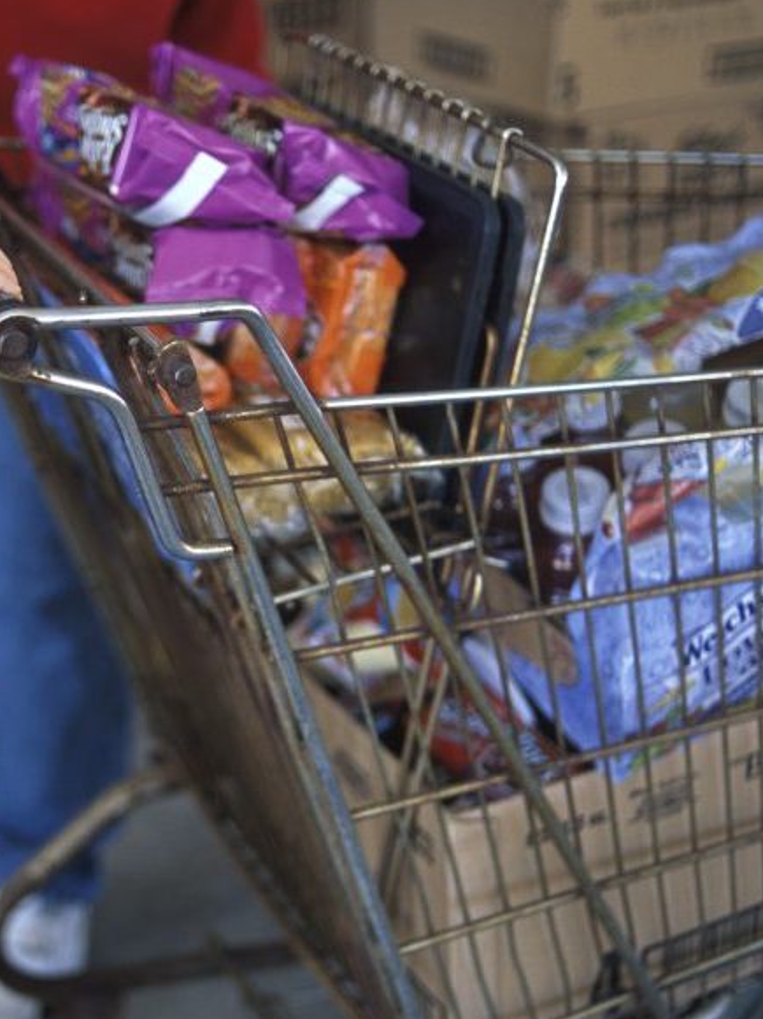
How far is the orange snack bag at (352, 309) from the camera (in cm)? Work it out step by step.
Edges: (352, 246), (352, 397)
Physical size ~ 11.3 cm
Apparent size = 397 - 246 = 151 px
Focal length ~ 1730 px
Depth = focal length * physical size / apparent size = 1730 * 11.3 / 151 = 129.5 cm
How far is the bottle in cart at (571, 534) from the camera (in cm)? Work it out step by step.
Edges: (592, 466), (542, 591)
Physical size ~ 10.1 cm
Apparent size = sqrt((592 - 542)**2 + (591 - 466)**2) = 135 px
Depth = focal length * physical size / apparent size = 1730 * 10.1 / 135 = 129.4 cm
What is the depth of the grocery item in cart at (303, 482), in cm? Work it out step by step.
Edges: (222, 457), (425, 457)
Physical size ~ 14.4 cm
Apparent size = 425 - 222 = 203 px
Depth = focal length * physical size / apparent size = 1730 * 14.4 / 203 = 122.7 cm
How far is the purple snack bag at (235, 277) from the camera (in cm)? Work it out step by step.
Edges: (150, 260), (302, 275)
Physical size ~ 10.9 cm
Apparent size = sqrt((302 - 150)**2 + (275 - 260)**2) = 153 px
Depth = focal length * physical size / apparent size = 1730 * 10.9 / 153 = 123.2 cm
